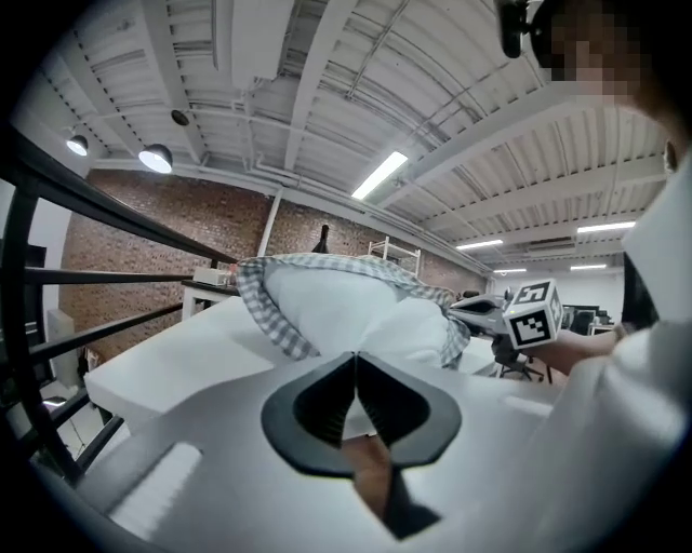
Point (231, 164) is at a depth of 2.50 m.
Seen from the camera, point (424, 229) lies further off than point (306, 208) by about 0.61 m.
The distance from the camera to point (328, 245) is 3.25 m.
